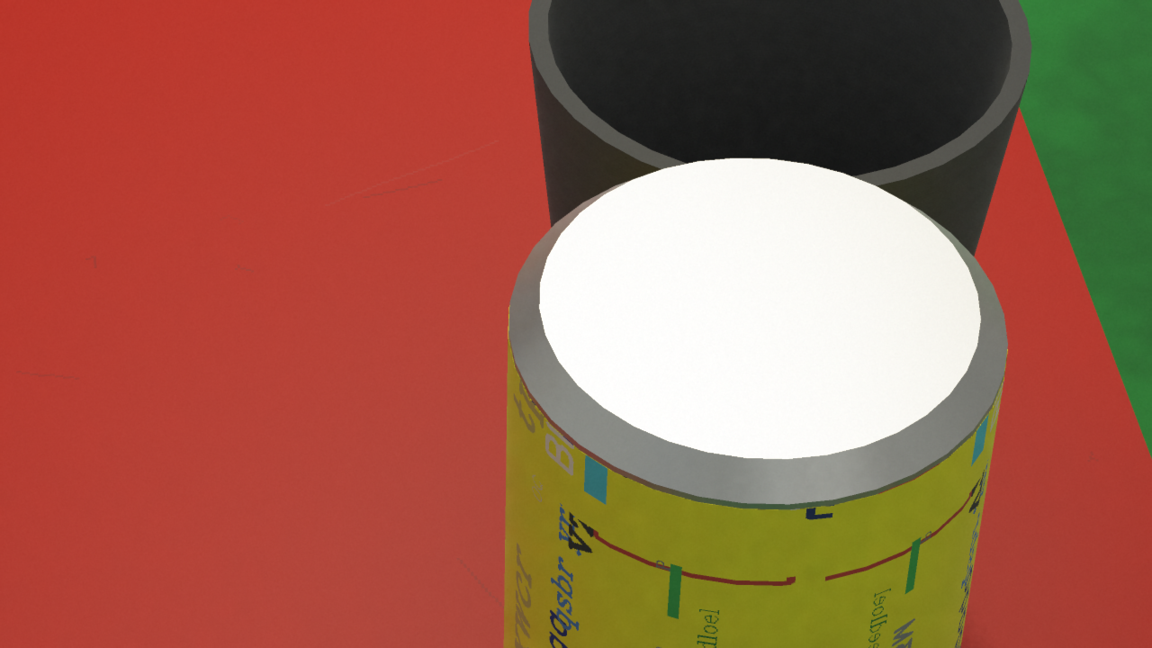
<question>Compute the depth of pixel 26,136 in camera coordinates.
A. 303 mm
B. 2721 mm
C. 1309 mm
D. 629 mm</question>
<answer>D</answer>
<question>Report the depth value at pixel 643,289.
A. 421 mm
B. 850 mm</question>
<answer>A</answer>
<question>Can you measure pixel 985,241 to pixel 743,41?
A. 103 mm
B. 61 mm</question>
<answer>A</answer>
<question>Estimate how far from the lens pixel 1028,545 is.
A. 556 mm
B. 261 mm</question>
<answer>A</answer>
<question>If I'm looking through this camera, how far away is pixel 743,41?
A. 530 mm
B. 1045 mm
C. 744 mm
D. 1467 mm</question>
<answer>A</answer>
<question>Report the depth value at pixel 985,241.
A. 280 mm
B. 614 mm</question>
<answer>B</answer>
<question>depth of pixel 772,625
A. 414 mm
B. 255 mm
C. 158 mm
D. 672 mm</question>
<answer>A</answer>
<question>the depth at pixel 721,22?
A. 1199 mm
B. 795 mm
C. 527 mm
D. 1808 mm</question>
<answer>C</answer>
